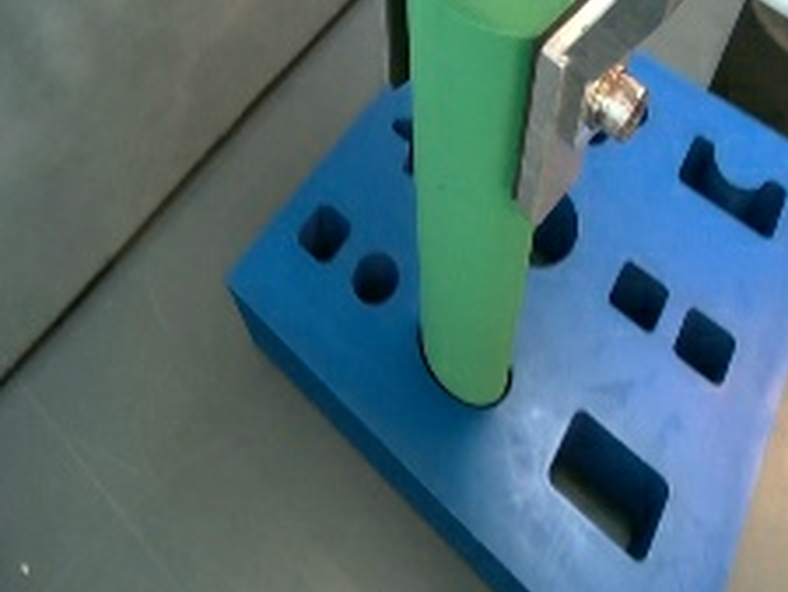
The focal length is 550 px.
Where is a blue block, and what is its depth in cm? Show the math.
Position in the image: (604, 499)
Opposite edges: (416, 506), (783, 139)
Apparent size = sqrt((783 - 416)^2 + (506 - 139)^2) = 519 px
True size ≈ 24.2 cm
Depth = focal length * true size / apparent size = 550 * 24.2 / 519 = 25.6 cm
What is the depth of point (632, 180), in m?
0.285
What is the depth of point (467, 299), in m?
0.184
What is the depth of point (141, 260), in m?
0.323
